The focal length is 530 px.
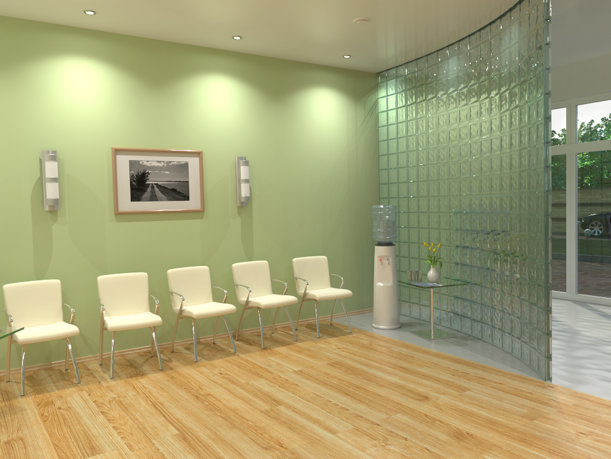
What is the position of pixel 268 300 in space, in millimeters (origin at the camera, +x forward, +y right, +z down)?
(5789, -408, 774)

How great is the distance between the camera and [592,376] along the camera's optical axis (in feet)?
15.0

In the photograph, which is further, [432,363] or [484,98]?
[484,98]

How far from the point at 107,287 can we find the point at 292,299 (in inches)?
76.4

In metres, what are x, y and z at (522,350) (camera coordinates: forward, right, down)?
(5.00, 2.05, 1.14)

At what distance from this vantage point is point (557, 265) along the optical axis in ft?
26.7

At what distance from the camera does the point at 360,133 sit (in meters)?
7.30

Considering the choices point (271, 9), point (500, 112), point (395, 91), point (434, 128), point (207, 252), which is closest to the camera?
point (271, 9)

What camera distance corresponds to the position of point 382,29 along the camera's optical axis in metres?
5.56

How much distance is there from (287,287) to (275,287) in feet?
1.74

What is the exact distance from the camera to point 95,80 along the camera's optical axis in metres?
5.37

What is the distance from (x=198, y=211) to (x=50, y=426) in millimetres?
2807

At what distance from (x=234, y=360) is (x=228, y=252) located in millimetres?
1425

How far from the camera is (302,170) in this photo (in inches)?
267

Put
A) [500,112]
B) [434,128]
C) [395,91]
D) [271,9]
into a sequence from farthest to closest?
[395,91]
[434,128]
[500,112]
[271,9]

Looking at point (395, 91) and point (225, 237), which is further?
point (395, 91)

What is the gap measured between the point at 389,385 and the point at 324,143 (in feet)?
11.6

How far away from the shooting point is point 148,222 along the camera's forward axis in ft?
18.7

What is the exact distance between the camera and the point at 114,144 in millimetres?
5487

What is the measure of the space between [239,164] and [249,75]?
1099 mm

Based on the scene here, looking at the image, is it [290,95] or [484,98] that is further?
[290,95]

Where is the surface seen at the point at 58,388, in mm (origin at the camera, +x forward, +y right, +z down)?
(4596, -2143, 1376)

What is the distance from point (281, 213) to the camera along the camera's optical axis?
6.64m
